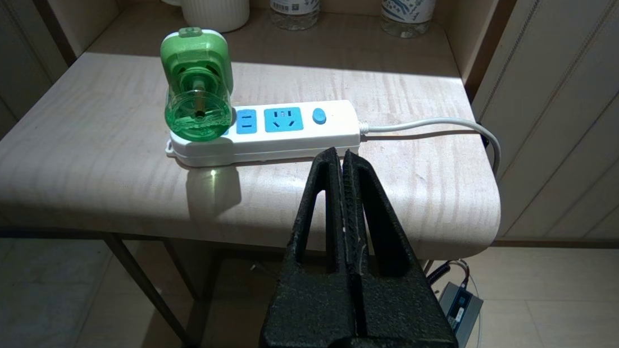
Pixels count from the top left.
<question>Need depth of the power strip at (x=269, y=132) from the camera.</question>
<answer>approx. 31.0 centimetres</answer>
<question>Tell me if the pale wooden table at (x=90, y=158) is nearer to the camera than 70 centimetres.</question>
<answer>yes</answer>
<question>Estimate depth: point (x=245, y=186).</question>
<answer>approx. 31.0 centimetres</answer>
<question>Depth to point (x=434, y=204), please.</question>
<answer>approx. 30.3 centimetres</answer>
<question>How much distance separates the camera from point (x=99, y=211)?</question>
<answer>approx. 32.6 centimetres</answer>
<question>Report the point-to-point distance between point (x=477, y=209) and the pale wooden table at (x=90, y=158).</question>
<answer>approx. 34.3 centimetres</answer>
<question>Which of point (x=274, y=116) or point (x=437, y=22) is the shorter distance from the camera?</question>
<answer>point (x=274, y=116)</answer>
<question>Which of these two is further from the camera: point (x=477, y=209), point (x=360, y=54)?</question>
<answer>point (x=360, y=54)</answer>
